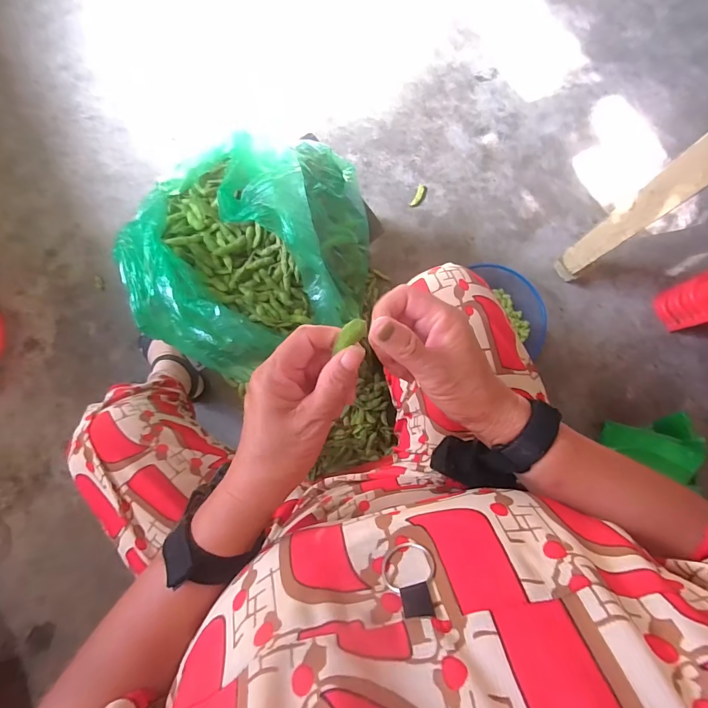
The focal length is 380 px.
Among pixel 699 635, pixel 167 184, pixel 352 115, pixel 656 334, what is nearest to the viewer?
pixel 699 635

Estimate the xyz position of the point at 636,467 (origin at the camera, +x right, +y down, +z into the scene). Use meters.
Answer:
(0.206, 0.083, 0.279)

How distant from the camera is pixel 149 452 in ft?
1.346

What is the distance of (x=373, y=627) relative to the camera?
18.5 centimetres

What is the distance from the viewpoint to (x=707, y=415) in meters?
0.883

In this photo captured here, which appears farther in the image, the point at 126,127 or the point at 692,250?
the point at 126,127

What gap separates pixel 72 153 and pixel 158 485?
1041 millimetres

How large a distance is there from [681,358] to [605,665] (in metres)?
0.973

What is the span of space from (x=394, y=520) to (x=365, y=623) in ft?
0.208

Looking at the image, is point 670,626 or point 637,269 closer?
point 670,626

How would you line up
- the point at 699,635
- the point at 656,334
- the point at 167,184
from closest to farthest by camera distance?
1. the point at 699,635
2. the point at 167,184
3. the point at 656,334

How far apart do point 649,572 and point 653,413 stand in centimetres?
84.7

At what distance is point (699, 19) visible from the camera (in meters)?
1.043

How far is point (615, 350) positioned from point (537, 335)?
0.680ft

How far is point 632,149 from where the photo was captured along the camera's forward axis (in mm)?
958

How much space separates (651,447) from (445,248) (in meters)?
0.564

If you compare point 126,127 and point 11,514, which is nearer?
point 11,514

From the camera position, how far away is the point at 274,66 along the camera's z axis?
3.485 feet

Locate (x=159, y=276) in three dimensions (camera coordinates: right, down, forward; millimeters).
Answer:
(-265, -105, 522)

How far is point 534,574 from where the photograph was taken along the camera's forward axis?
189 millimetres

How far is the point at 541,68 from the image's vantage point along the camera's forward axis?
3.315ft

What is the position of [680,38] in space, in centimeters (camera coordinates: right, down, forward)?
(87.7, -84.7, 102.8)

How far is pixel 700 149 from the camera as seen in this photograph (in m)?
0.485
